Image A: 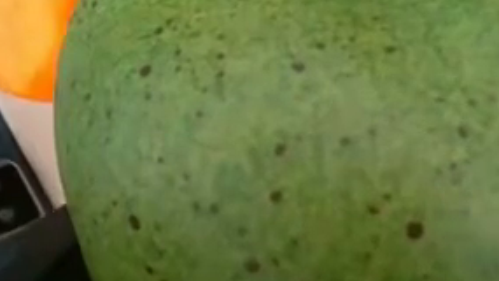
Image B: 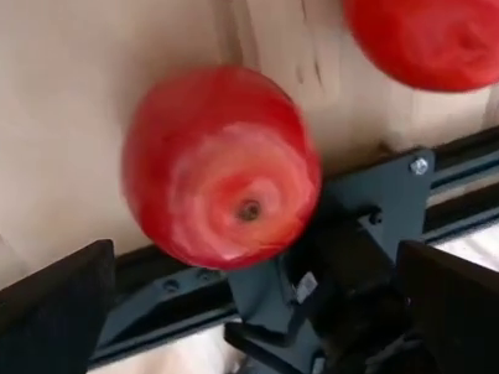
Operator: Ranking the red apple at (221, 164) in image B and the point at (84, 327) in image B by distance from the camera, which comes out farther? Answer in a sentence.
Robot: Seen from the camera, of the red apple at (221, 164) in image B and the point at (84, 327) in image B the further one is the red apple at (221, 164) in image B.
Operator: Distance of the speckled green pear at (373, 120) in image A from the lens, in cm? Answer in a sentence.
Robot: The speckled green pear at (373, 120) in image A is at a depth of 5.3 centimetres.
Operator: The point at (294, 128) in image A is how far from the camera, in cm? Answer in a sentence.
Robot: The distance from the camera to the point at (294, 128) in image A is 5.4 centimetres.
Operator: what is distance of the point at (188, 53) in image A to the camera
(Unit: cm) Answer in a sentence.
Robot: The point at (188, 53) in image A has a depth from the camera of 5.8 centimetres.
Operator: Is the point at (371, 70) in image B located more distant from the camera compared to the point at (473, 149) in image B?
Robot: No
